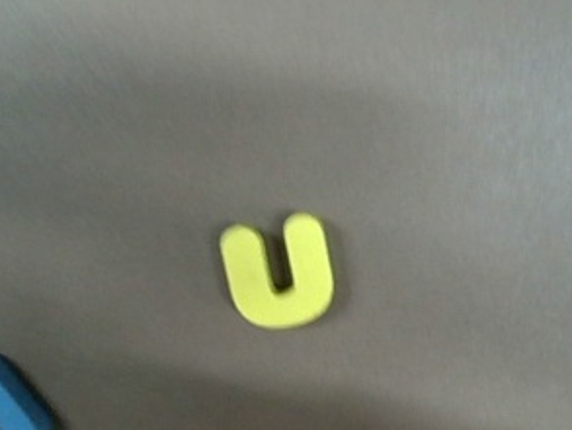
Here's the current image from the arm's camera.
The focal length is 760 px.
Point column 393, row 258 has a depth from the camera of 0.18 meters.
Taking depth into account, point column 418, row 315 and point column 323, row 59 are 0.06 meters apart.
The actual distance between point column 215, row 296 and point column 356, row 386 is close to 0.04 meters.
